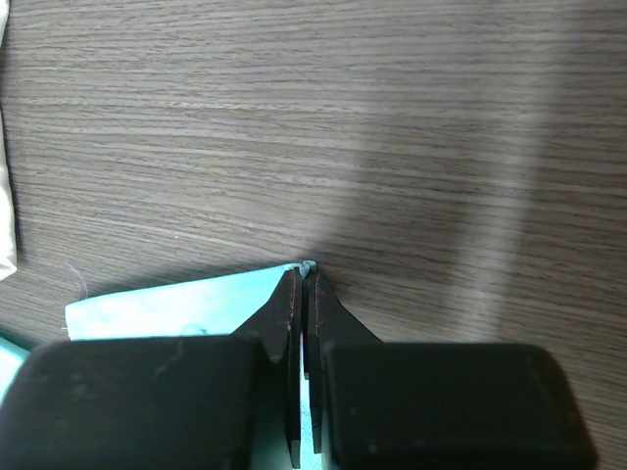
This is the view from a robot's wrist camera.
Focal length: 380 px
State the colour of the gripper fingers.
Black
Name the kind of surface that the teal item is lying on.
A wood-grain surface
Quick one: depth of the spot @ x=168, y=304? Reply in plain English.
Looking through the camera, the spot @ x=168, y=304 is about 179 mm away.
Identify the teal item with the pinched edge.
A piece of cloth
